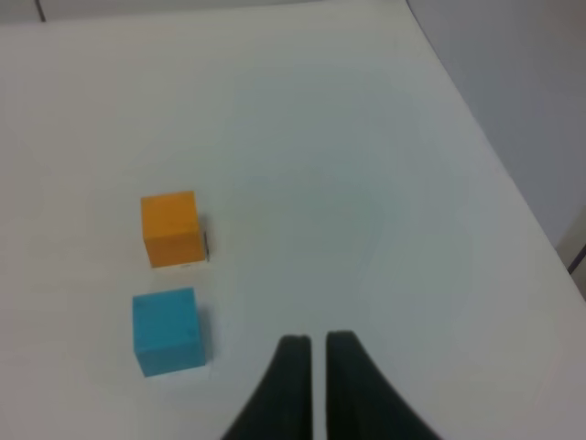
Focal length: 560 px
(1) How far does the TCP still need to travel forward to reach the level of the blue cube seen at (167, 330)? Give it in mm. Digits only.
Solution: 209
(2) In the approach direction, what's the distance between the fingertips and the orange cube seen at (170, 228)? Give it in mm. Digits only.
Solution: 282
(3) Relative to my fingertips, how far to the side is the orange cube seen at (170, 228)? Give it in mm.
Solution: 86 left
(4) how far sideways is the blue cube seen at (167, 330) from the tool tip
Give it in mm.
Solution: 79 left
